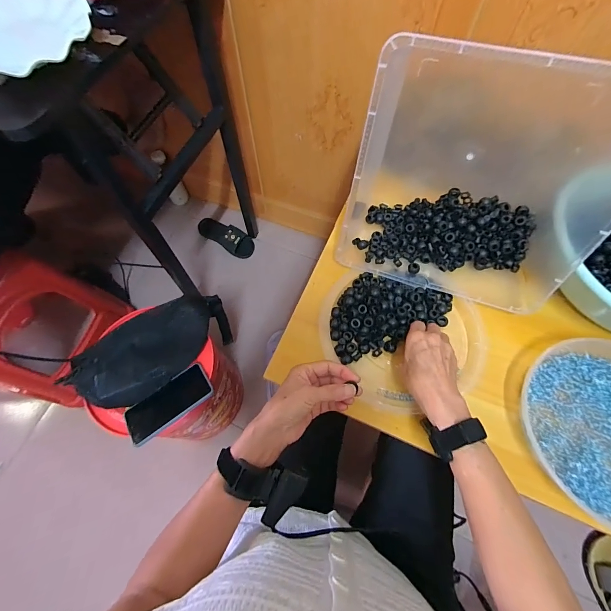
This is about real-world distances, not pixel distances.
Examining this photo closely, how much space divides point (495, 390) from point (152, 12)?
82.7 centimetres

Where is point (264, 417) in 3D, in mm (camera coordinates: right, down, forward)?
(-46, 123, 357)

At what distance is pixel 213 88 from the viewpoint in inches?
26.21

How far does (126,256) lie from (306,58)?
87.0 centimetres

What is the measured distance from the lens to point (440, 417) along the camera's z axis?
1.209ft

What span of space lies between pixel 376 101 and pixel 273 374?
364 mm

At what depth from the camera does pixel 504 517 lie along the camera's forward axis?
1.038 feet

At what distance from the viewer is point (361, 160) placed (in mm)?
399

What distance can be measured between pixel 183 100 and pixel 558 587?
88.6cm

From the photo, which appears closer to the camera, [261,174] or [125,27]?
[125,27]

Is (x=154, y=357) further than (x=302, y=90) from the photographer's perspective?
No

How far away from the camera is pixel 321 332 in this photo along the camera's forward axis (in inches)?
19.08

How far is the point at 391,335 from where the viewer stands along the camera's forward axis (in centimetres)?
48.3

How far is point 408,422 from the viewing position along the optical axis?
0.445 metres

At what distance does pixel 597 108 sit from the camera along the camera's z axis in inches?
16.15

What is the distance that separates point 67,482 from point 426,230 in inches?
55.40

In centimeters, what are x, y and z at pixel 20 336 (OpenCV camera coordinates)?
(-94.9, 9.9, 102.8)

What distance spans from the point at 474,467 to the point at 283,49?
77.6cm

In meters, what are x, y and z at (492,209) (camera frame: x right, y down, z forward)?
(0.290, -0.152, 0.511)

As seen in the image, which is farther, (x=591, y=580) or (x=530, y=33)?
(x=591, y=580)

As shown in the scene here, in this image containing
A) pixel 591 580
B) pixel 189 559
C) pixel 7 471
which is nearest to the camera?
pixel 189 559

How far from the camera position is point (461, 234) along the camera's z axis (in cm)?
51.8

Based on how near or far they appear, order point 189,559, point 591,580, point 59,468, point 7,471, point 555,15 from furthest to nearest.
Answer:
point 59,468 → point 7,471 → point 591,580 → point 555,15 → point 189,559
